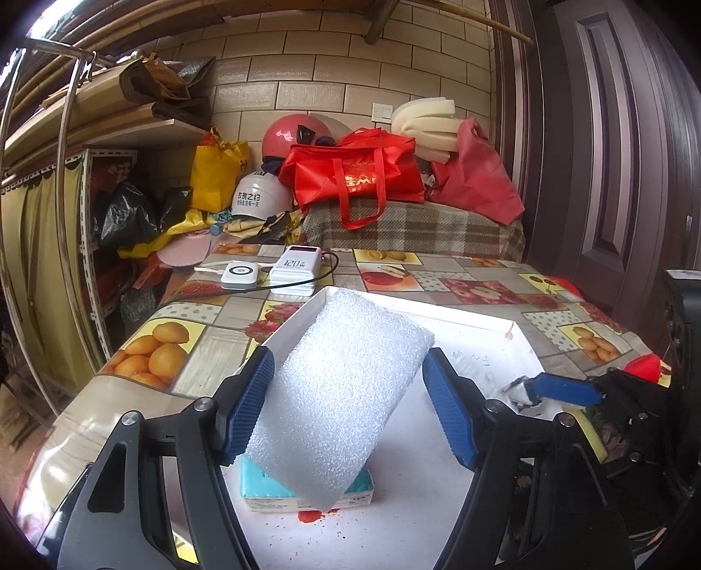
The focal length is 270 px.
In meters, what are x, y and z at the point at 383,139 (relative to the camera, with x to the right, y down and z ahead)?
(0.108, -0.444, 0.723)

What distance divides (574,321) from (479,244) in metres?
0.435

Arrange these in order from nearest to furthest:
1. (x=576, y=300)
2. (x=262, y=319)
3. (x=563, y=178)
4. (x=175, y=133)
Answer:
1. (x=262, y=319)
2. (x=576, y=300)
3. (x=175, y=133)
4. (x=563, y=178)

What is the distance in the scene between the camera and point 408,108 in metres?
0.721

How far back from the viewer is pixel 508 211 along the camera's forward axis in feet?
2.334

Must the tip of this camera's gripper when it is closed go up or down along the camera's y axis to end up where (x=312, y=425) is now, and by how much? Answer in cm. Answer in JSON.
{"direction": "down", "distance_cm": 2.0}

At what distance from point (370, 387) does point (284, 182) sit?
31.65 inches

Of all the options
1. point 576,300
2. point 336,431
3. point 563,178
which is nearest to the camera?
point 336,431

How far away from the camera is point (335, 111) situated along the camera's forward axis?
2.997ft

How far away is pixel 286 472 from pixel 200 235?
0.820 m

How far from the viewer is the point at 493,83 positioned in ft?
2.794

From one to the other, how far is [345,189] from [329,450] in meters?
0.678

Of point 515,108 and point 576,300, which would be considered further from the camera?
point 515,108

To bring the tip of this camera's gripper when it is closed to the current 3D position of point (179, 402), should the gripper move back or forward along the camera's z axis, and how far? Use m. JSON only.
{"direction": "forward", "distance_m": 0.051}

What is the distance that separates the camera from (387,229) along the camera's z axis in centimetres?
76.5

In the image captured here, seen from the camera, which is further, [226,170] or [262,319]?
[226,170]

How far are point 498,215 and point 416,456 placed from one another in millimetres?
778

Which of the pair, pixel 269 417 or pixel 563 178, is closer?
pixel 269 417

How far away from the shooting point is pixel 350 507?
0.123 metres

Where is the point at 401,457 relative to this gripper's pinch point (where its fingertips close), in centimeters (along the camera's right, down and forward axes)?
(3.9, 8.6, 3.1)

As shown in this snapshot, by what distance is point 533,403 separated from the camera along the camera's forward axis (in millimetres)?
161

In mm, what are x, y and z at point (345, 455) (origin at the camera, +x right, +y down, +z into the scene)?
(-1, 67, 93)

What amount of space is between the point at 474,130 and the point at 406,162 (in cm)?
26.0

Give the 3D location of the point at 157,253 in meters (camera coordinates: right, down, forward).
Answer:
(-0.649, -0.114, 0.752)

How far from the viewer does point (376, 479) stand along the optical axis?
145mm

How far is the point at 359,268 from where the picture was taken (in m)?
0.543

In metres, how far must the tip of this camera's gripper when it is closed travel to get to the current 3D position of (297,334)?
0.150
